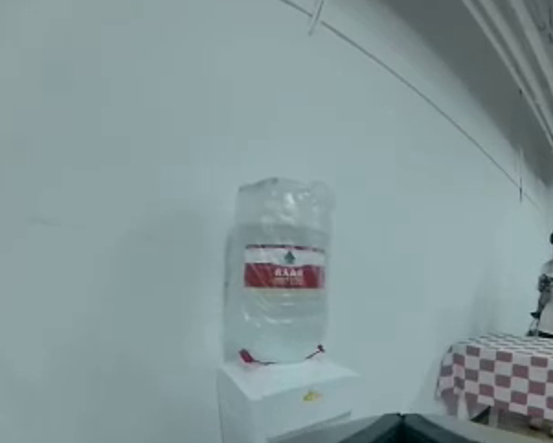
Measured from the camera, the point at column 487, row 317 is 58.4 in away.
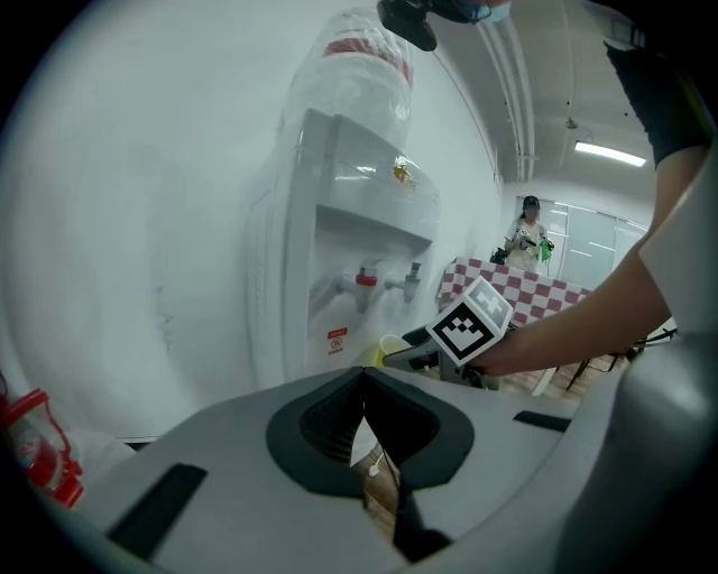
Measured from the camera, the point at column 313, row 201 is 5.4 in away.
